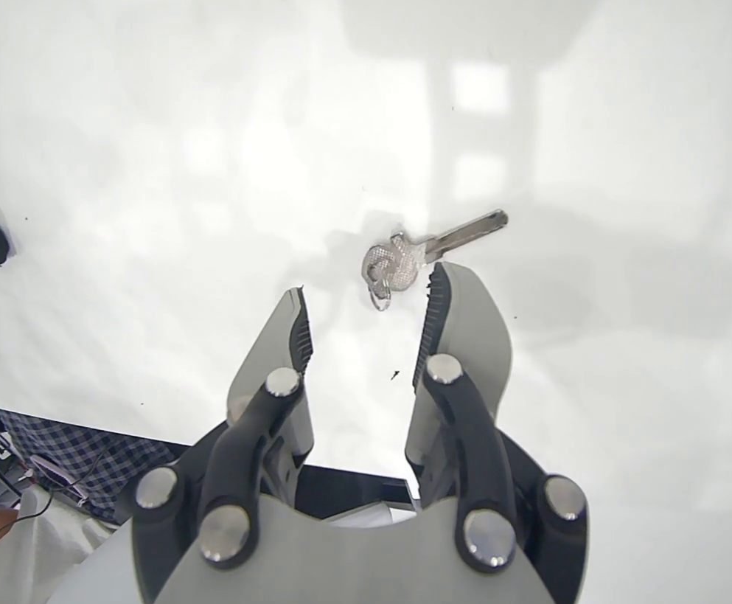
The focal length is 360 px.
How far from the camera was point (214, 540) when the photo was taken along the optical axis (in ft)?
0.184

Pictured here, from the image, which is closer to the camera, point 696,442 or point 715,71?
point 715,71

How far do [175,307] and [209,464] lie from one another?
0.176 metres

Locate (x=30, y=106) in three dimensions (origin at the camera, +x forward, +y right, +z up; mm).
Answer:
(160, -168, 97)

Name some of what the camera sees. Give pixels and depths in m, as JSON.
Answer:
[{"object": "key", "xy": [418, 253], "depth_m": 0.148}]

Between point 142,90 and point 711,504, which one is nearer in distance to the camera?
point 142,90

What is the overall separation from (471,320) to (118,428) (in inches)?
16.38

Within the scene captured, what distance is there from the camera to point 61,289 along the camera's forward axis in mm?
245

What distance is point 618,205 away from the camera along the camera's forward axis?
115 millimetres

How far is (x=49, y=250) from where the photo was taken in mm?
222

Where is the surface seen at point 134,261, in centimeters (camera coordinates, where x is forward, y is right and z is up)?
(20.4, -13.8, 2.4)

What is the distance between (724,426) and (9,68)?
38.3cm

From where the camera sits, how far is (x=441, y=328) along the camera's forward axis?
0.324 feet

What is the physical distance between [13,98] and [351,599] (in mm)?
254

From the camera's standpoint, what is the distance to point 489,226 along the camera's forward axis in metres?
0.129

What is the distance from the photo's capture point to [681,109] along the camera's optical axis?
0.309 feet

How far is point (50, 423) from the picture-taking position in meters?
0.573

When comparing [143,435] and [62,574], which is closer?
[143,435]
